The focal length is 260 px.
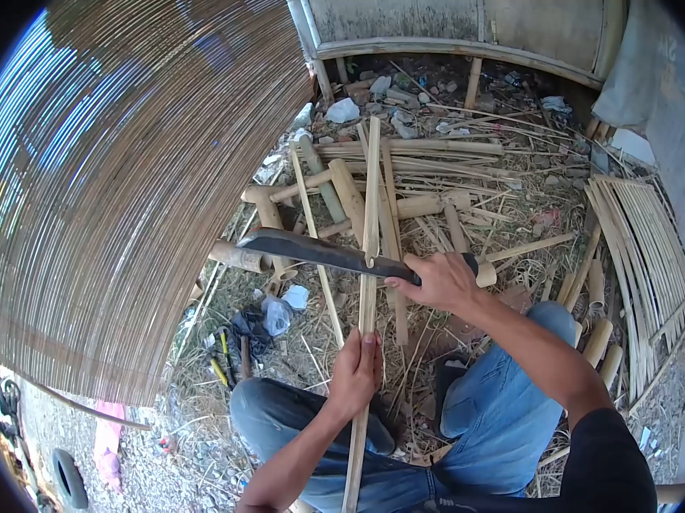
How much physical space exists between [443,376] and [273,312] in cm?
64.4

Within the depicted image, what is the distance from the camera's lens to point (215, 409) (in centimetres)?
83.4

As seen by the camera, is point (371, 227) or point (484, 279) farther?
point (484, 279)

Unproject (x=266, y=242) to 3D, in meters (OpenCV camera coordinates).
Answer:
(-0.110, -0.021, 0.373)

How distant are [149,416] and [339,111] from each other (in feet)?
6.47

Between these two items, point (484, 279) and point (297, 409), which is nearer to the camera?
point (297, 409)

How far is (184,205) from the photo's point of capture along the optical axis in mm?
882

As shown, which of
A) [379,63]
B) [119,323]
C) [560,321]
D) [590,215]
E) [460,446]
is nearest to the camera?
[560,321]

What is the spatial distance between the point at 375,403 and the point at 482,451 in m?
0.49

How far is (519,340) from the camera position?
296 millimetres

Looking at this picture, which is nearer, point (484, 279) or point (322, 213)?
point (484, 279)

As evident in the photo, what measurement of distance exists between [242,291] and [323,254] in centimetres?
85.5

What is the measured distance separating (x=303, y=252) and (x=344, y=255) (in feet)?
0.20

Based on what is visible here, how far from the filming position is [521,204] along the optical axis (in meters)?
0.93

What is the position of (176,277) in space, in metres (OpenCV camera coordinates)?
(-0.686, 0.080, 0.925)

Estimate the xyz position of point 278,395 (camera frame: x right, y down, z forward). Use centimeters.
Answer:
(-11.4, 24.1, 40.5)

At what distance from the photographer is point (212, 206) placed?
1.01 meters

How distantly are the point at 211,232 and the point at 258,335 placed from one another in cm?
49.7

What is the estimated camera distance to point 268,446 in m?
0.35

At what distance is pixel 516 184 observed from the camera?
986 mm

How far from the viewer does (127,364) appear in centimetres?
71.7

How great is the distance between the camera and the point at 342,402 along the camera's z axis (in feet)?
1.06

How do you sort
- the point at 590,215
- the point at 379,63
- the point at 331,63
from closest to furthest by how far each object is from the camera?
the point at 590,215 → the point at 331,63 → the point at 379,63
